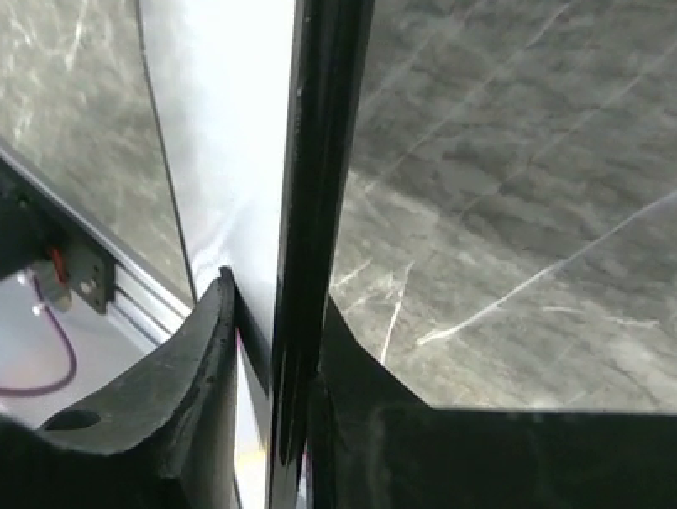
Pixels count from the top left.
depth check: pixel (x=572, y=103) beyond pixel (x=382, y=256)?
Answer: nope
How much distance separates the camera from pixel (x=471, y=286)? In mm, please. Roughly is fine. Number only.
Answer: 310
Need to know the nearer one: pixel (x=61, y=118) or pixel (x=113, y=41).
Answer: pixel (x=113, y=41)
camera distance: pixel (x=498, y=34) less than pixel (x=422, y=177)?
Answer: yep
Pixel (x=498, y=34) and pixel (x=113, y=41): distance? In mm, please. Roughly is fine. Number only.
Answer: 247
